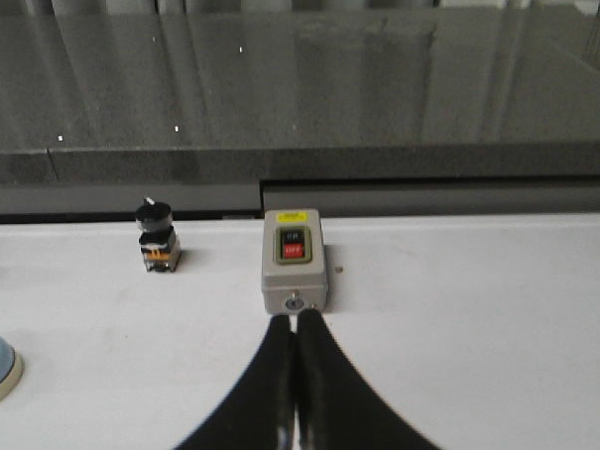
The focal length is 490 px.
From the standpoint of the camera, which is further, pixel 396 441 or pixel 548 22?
pixel 548 22

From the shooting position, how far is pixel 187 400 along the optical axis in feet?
1.248

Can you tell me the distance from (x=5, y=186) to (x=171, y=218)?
0.734 ft

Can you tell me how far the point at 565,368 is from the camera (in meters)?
0.401

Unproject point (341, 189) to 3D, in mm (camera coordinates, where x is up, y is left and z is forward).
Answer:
(41, -48, 568)

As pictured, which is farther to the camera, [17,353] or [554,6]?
[554,6]

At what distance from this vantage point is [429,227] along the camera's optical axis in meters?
0.561

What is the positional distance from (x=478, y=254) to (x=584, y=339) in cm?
12.8

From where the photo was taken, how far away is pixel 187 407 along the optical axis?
376mm

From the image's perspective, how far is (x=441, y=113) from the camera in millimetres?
581

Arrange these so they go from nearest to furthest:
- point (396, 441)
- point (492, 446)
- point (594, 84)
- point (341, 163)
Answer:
point (396, 441), point (492, 446), point (341, 163), point (594, 84)

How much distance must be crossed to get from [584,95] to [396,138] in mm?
271

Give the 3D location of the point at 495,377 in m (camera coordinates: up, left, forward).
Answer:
(-0.120, -0.154, 0.395)

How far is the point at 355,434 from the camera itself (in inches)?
2.64

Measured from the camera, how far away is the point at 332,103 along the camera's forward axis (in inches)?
24.27

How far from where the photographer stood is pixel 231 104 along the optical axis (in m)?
0.619

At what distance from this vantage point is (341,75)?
70.1 cm

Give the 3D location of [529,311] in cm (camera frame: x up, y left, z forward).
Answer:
(-7.9, -20.8, 45.2)

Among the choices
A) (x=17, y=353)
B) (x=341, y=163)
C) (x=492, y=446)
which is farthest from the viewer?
(x=341, y=163)

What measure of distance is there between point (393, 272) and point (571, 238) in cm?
20.7

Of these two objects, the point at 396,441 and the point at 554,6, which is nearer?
the point at 396,441

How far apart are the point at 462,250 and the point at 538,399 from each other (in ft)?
0.600

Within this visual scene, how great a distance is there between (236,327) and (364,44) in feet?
1.900
